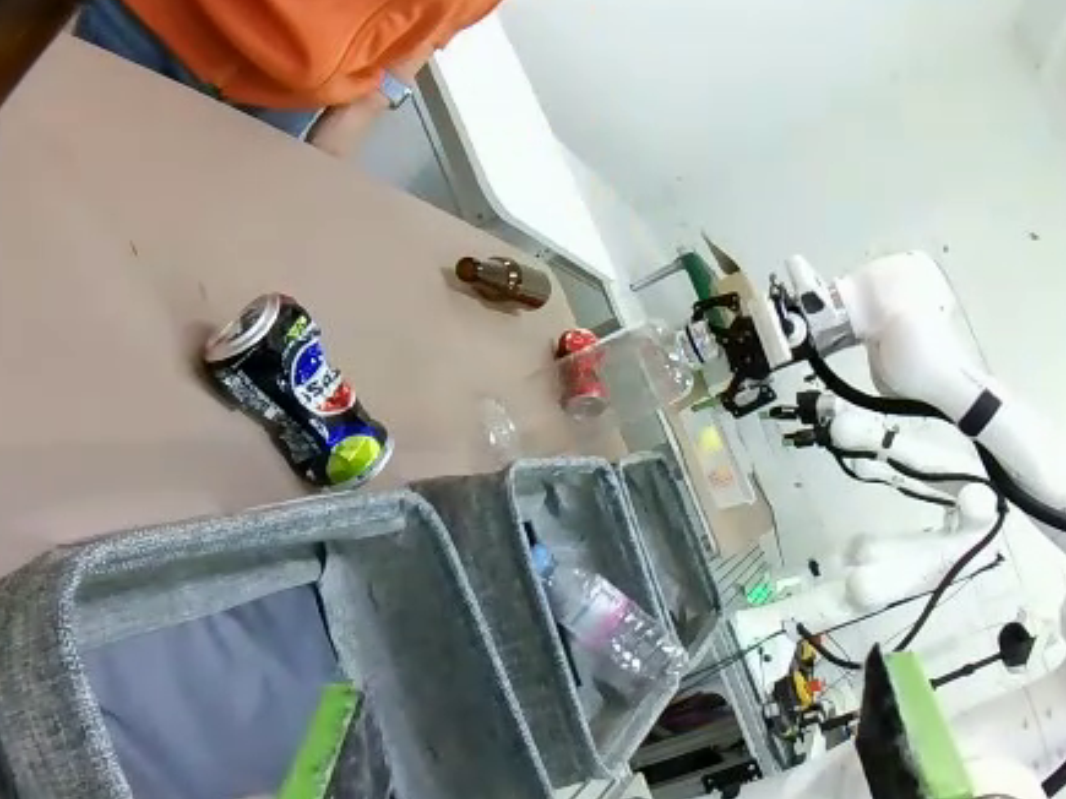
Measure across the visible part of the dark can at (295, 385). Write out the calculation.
Actual span ≈ 12.9 cm
Edge pixels: (233, 321), (378, 471)
Apparent span = √((378 − 233)² + (471 − 321)²) = 209 px
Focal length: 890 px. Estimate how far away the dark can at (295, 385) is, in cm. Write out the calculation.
Depth = focal length × actual span ÷ apparent span = 890 × 12.9 ÷ 209 = 54.9 cm
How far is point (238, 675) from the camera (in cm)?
43.1
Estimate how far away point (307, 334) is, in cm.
52.6
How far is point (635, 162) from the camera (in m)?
3.46
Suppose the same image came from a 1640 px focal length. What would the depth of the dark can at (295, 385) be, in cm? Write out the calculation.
Depth = focal length × actual span ÷ apparent span = 1640 × 12.9 ÷ 209 = 101.2 cm
